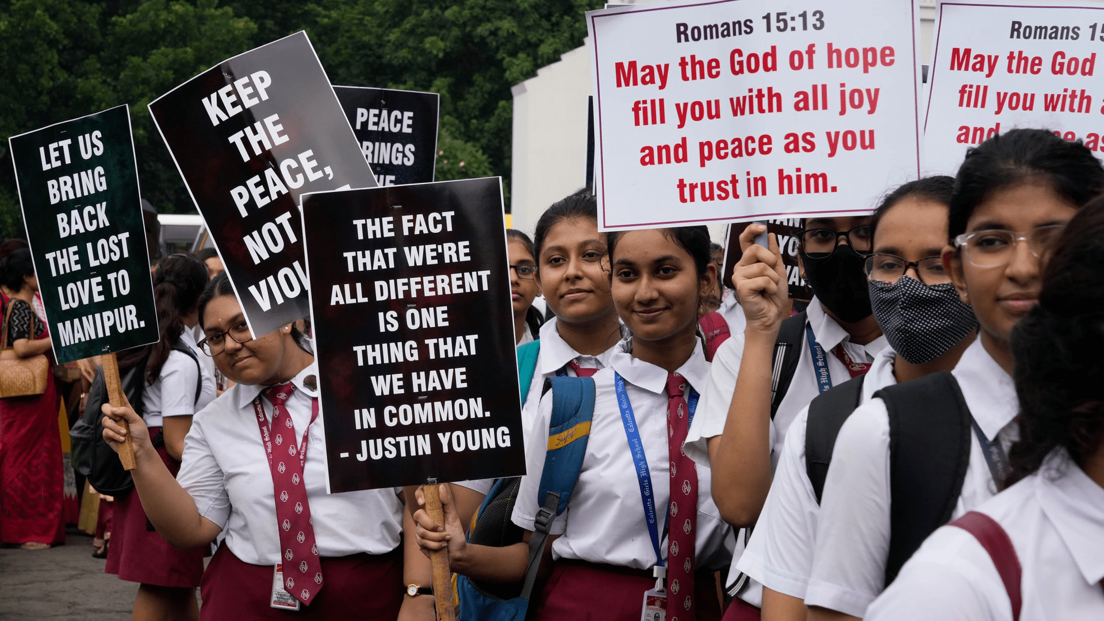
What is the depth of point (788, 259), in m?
3.88
